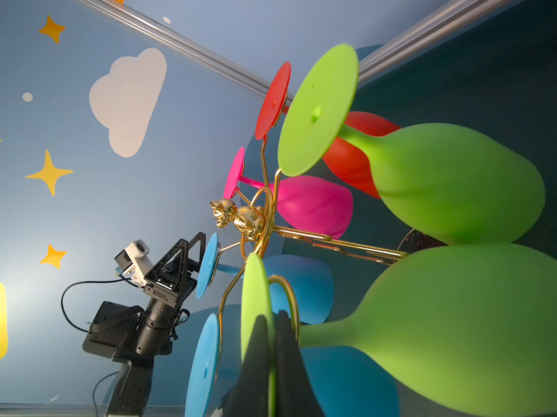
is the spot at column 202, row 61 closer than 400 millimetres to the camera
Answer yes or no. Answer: no
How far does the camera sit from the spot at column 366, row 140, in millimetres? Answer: approx. 167 millimetres
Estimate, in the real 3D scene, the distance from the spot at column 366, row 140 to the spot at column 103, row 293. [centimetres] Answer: approx. 79.7 centimetres
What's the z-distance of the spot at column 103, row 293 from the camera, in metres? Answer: approx. 0.662 metres
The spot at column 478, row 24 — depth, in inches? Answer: approx. 14.8 inches
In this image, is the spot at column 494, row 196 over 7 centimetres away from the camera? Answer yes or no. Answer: yes
